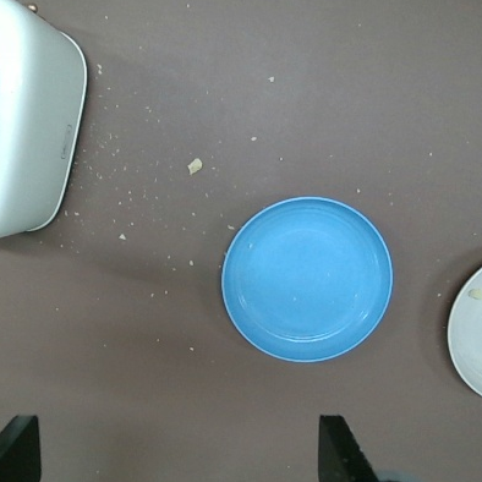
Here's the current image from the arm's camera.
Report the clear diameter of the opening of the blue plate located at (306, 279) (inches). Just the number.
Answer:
7.4
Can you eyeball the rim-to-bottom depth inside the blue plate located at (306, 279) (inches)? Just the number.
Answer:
0.6
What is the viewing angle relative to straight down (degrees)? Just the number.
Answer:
9
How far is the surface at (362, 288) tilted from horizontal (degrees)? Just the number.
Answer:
13
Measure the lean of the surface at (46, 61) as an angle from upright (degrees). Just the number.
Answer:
3
